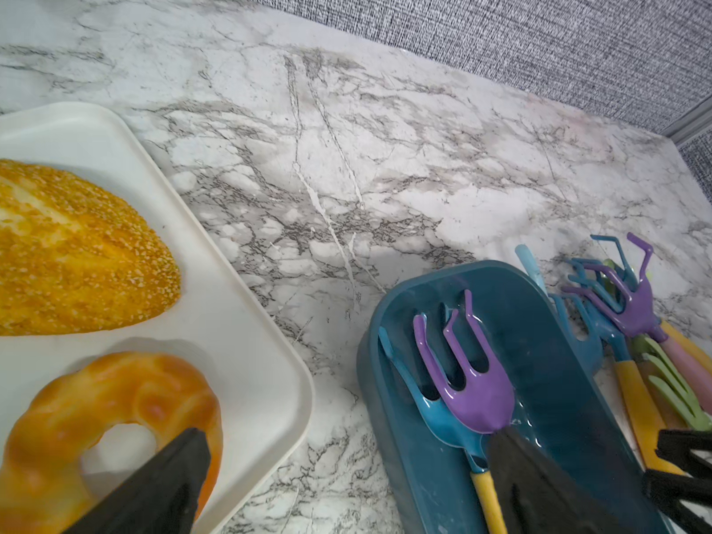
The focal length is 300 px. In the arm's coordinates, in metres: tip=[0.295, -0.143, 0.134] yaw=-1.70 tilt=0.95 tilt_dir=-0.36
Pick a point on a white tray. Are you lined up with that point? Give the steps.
White tray: at (3, 368)
Where the gripper would land if lowered vertically: (287, 433)
Error right in the picture: about -0.166 m
Error up in the picture: about 0.032 m
Picture right, in the arm's axes = (cos(yaw), sin(yaw)) = (cos(-1.70), sin(-1.70)) = (-0.129, -0.992)
Picture up, in the arm's axes = (-sin(yaw), cos(yaw)) = (0.992, -0.129)
Move = error right * picture right + error up * picture up = -0.166 * (-0.129, -0.992) + 0.032 * (0.992, -0.129) = (0.053, 0.161) m
New position = tip + move = (0.295, -0.143) + (0.053, 0.161) = (0.348, 0.018) m
Distance to move = sqrt(0.053^2 + 0.161^2) = 0.169 m
Lined up (within 0.02 m)? 0.169 >= 0.02, so no
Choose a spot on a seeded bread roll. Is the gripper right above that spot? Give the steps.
Seeded bread roll: at (33, 254)
Where the gripper would land if lowered vertically: (287, 433)
Error right in the picture: about -0.143 m
Error up in the picture: about 0.078 m
Picture right, in the arm's axes = (cos(yaw), sin(yaw)) = (cos(-1.70), sin(-1.70)) = (-0.129, -0.992)
Picture up, in the arm's axes = (-sin(yaw), cos(yaw)) = (0.992, -0.129)
Move = error right * picture right + error up * picture up = -0.143 * (-0.129, -0.992) + 0.078 * (0.992, -0.129) = (0.096, 0.132) m
New position = tip + move = (0.295, -0.143) + (0.096, 0.132) = (0.391, -0.011) m
Distance to move = sqrt(0.096^2 + 0.132^2) = 0.163 m
Lined up (within 0.02 m)? 0.163 >= 0.02, so no
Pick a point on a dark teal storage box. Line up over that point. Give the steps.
Dark teal storage box: at (579, 434)
Where the gripper would land if lowered vertically: (287, 433)
Error right in the picture: about 0.209 m
Error up in the picture: about -0.001 m
Picture right, in the arm's axes = (cos(yaw), sin(yaw)) = (cos(-1.70), sin(-1.70)) = (-0.129, -0.992)
Picture up, in the arm's axes = (-sin(yaw), cos(yaw)) = (0.992, -0.129)
Move = error right * picture right + error up * picture up = 0.209 * (-0.129, -0.992) + (-0.001) * (0.992, -0.129) = (-0.028, -0.207) m
New position = tip + move = (0.295, -0.143) + (-0.028, -0.207) = (0.267, -0.350) m
Distance to move = sqrt((-0.028)^2 + (-0.207)^2) = 0.209 m
Lined up before the move (within 0.02 m)? 0.209 >= 0.02, so no
